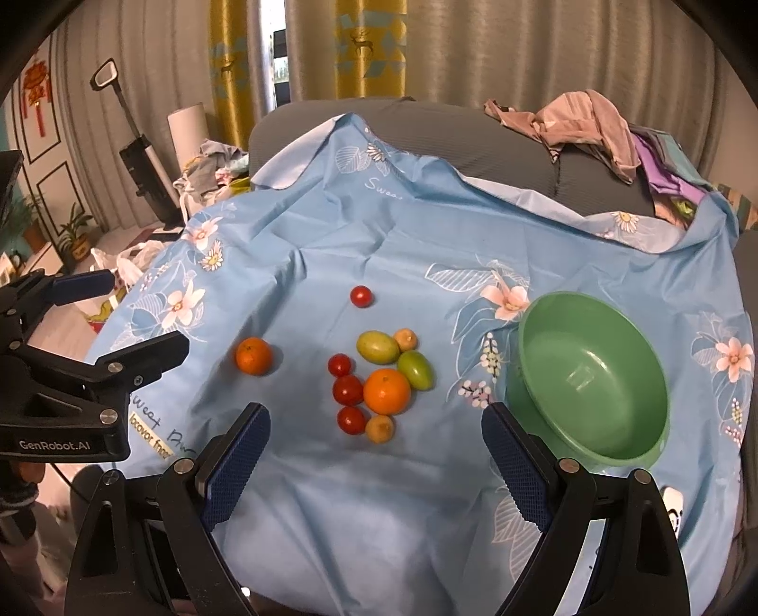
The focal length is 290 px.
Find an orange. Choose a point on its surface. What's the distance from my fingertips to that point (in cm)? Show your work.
Where the fingertips would meet: at (380, 405), depth ≈ 12.9 cm
Orange: at (385, 390), depth ≈ 25.8 cm
Forward = object depth - fingertip depth = 25.8 - 12.9 = 12.9 cm
Right of the fingertips ≈ 0.6 cm
Down from the fingertips ≈ 2.2 cm
Distance = √(forward² + right² + down²) = √(12.9² + 0.6² + 2.2²) = 13.1 cm
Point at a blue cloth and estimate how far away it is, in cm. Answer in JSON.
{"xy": [340, 522], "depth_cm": 20.3}
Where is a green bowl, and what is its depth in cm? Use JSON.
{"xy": [585, 385], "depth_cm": 28.1}
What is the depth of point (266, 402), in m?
0.282
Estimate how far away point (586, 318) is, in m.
0.288
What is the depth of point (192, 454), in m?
0.215
